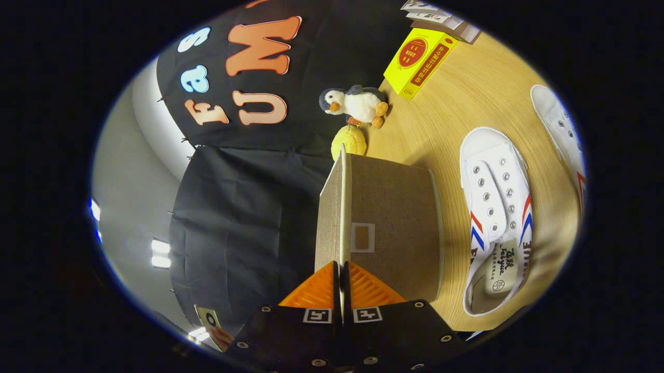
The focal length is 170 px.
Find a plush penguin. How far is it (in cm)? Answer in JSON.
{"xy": [355, 103], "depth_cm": 44.0}
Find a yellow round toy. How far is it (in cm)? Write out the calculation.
Pixel: (350, 141)
Edges: (331, 144), (365, 138)
Apparent size = √((365 − 331)² + (144 − 138)²) = 35 px
Real size ≈ 12.3 cm
Depth = focal length × real size / apparent size = 170 × 12.3 / 35 = 59.7 cm
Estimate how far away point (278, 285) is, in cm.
95.0
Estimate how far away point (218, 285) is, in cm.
82.4
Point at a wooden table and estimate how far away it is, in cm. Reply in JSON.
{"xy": [456, 109], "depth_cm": 20.3}
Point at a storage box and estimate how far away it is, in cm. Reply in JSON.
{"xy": [397, 228], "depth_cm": 20.3}
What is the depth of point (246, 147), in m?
1.13
